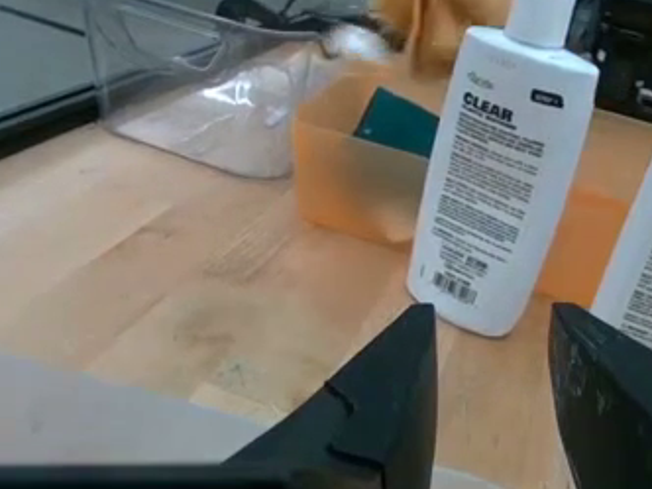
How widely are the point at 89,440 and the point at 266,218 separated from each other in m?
0.235

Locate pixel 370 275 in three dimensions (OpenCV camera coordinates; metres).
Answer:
(0.026, 0.018, 0.367)

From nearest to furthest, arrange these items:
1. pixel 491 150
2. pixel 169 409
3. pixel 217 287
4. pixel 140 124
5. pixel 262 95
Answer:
pixel 169 409 → pixel 491 150 → pixel 217 287 → pixel 262 95 → pixel 140 124

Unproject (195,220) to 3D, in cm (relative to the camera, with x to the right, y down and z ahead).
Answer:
(-7.5, -1.4, 39.4)

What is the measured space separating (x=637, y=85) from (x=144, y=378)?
61.2cm

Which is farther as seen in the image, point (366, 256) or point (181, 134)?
point (181, 134)

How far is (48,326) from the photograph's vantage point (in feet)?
1.024

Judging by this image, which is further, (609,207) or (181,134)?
(181,134)

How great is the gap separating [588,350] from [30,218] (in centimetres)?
35.7

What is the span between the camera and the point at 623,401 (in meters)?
0.070

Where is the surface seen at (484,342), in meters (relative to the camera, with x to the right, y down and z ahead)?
(0.083, 0.051, 0.327)

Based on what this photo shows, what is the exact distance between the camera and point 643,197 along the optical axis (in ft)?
0.810

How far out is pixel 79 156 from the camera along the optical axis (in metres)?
0.439

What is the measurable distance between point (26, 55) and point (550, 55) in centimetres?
299.2

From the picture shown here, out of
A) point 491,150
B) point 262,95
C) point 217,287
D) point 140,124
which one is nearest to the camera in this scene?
point 491,150

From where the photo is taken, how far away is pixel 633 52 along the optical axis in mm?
643

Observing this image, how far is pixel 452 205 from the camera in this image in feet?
1.008

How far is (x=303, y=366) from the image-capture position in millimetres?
304

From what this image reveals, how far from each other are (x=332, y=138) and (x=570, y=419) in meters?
0.277

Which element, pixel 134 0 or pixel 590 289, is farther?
pixel 134 0

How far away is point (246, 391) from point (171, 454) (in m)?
0.116

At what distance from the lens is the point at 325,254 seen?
0.379 m

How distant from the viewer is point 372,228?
377 millimetres
